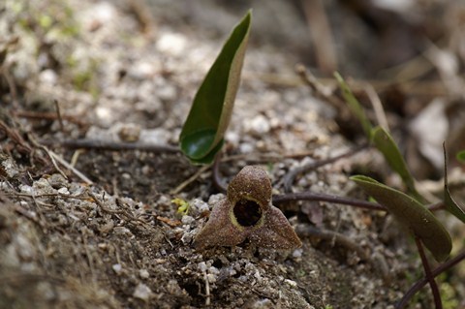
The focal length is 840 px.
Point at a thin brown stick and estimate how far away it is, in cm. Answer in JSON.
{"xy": [111, 145], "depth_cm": 27.3}
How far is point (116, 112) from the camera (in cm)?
29.6
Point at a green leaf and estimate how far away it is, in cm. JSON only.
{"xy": [216, 100], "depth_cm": 25.8}
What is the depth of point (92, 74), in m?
0.31
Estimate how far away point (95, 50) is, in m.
0.32
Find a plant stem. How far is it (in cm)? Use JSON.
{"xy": [326, 199], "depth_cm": 25.8}
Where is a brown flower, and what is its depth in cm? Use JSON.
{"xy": [248, 216], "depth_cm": 24.5}
